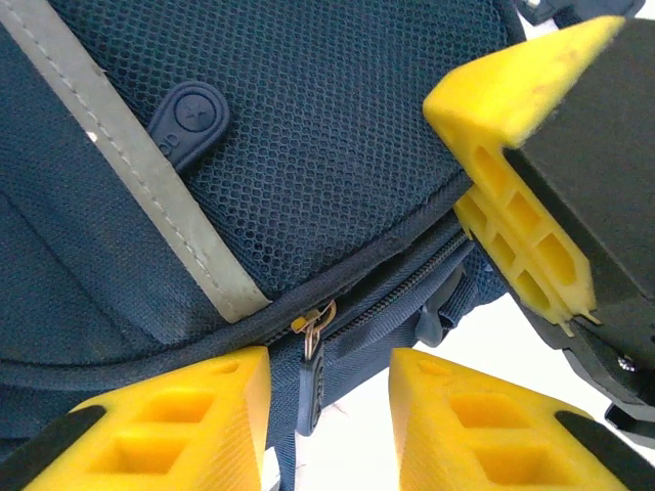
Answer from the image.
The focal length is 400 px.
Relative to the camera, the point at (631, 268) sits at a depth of 62 millimeters.
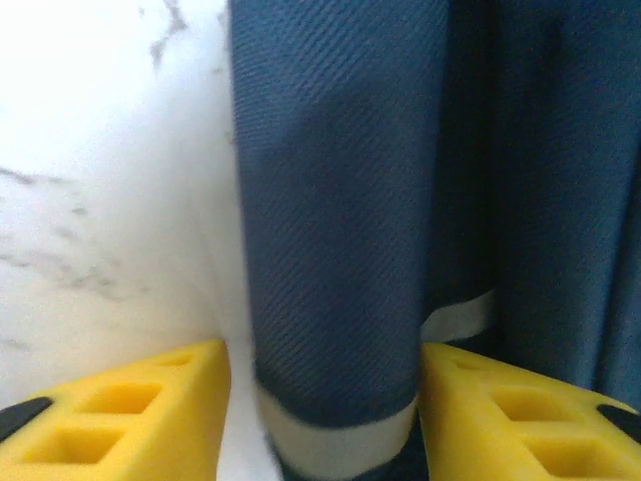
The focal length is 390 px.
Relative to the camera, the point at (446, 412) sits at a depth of 74 millimeters.
